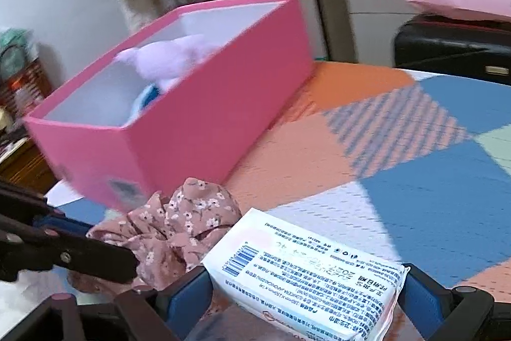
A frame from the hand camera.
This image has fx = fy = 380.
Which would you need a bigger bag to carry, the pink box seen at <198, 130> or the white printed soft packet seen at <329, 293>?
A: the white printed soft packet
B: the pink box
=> B
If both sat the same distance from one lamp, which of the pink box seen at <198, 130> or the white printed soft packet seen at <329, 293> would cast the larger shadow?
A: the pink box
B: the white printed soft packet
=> A
